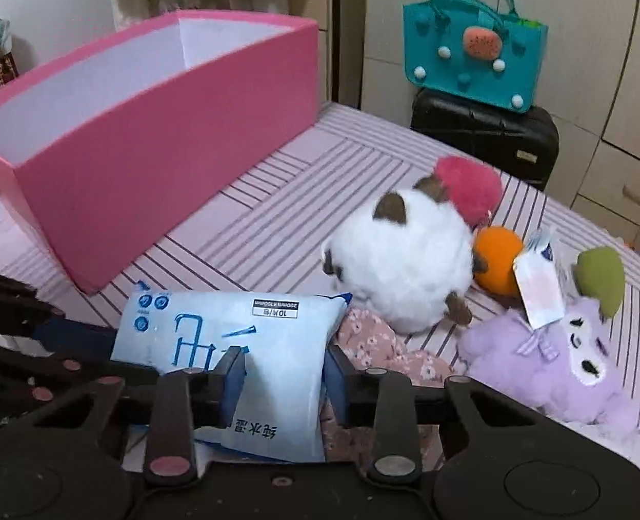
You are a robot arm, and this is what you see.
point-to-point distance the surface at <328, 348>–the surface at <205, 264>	136mm
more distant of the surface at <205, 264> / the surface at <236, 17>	The surface at <236, 17>
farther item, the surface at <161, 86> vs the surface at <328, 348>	The surface at <161, 86>
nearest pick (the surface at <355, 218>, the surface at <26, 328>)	The surface at <26, 328>
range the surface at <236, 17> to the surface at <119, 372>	361mm
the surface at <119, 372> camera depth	133mm
